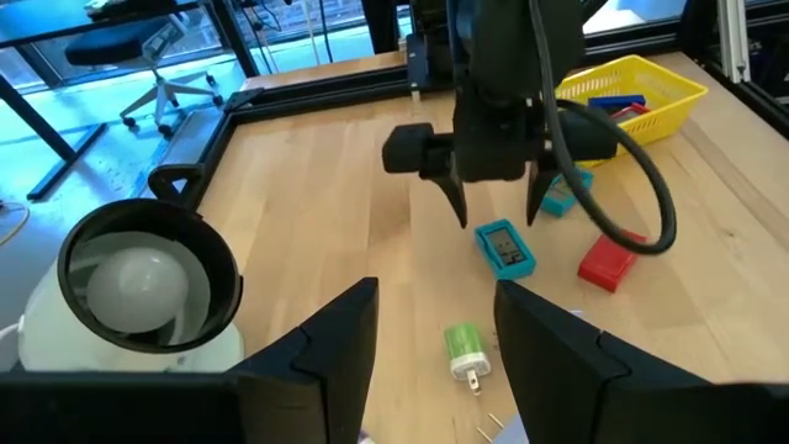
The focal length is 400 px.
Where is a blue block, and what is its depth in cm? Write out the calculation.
Pixel: (511, 259)
Endpoints: (488, 261), (522, 239)
Span in the image = √((522 − 488)² + (261 − 239)²) = 40 px
Actual span ≈ 3.9 cm
Distance from the camera = focal length × actual span ÷ span in the image = 400 × 3.9 ÷ 40 = 39.0 cm
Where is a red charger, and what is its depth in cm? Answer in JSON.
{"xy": [607, 263], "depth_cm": 35.1}
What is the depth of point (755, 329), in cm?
30.5
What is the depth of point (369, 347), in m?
0.090
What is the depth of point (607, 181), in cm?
43.9
